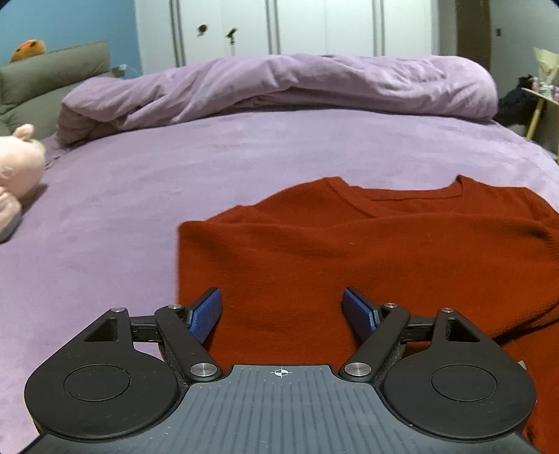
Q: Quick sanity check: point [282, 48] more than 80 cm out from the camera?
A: yes
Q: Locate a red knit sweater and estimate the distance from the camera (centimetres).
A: [366, 251], 18.1 cm
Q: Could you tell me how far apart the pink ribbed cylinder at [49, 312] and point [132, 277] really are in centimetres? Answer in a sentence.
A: I don't see a pink ribbed cylinder.
